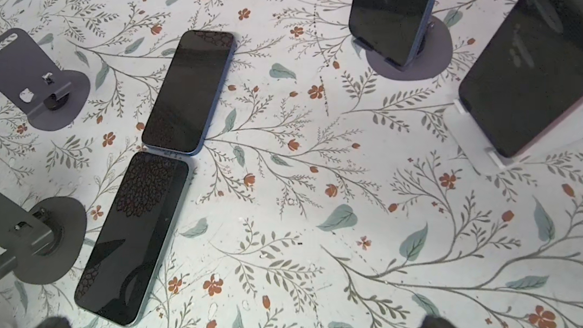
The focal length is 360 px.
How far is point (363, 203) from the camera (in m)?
0.316
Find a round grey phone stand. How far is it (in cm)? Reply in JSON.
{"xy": [433, 57], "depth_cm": 36.1}
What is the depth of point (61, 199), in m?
0.391
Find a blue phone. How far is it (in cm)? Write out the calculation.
Location: (191, 87)
Edges: (168, 151), (209, 31)
Apparent size = √((209 - 168)² + (151 - 31)²) = 127 px
True size ≈ 14.5 cm
Depth = focal length × true size / apparent size = 360 × 14.5 / 127 = 41.1 cm
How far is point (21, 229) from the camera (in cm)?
31.8
